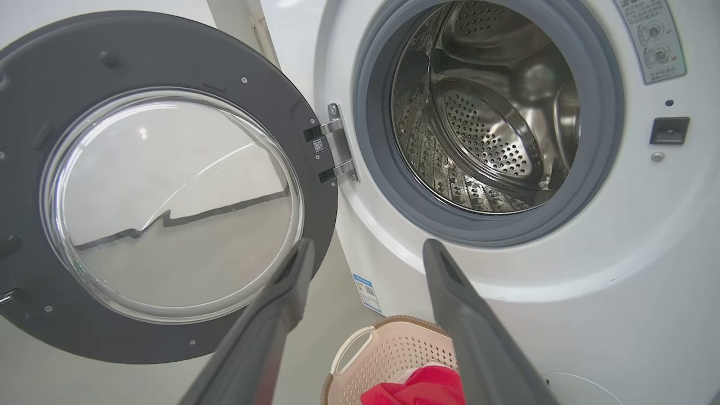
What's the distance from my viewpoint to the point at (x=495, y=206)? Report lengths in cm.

58.7

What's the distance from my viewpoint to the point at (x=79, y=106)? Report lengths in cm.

26.2

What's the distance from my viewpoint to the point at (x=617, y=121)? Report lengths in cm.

21.5

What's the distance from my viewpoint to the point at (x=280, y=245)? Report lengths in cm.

41.5

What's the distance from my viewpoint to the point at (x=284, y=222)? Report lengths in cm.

41.5

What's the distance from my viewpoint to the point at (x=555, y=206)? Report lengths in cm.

28.0

